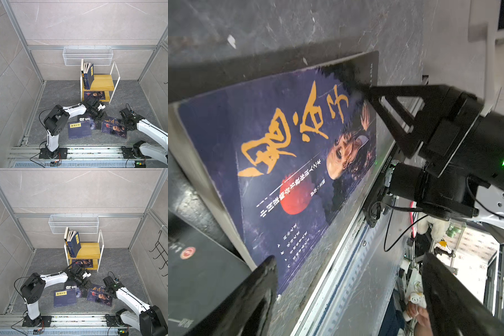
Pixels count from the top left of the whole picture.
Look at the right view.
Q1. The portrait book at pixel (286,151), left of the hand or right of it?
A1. Left.

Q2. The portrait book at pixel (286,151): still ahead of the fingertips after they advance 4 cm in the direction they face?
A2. Yes.

